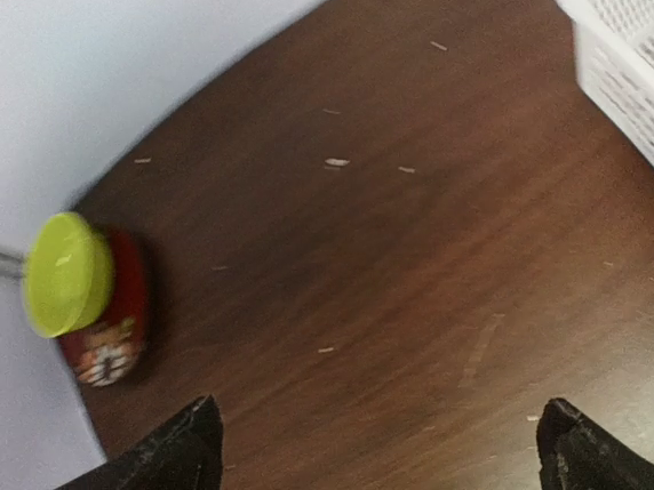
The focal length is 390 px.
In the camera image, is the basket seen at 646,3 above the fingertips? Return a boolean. True
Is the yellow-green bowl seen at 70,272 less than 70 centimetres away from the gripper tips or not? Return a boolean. True
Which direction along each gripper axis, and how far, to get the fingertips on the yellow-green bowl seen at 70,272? Left by 30.6 centimetres; down by 7.6 centimetres; forward by 18.7 centimetres
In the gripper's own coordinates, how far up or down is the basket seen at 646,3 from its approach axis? Up by 16.6 centimetres
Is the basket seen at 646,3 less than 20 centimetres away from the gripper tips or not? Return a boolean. False
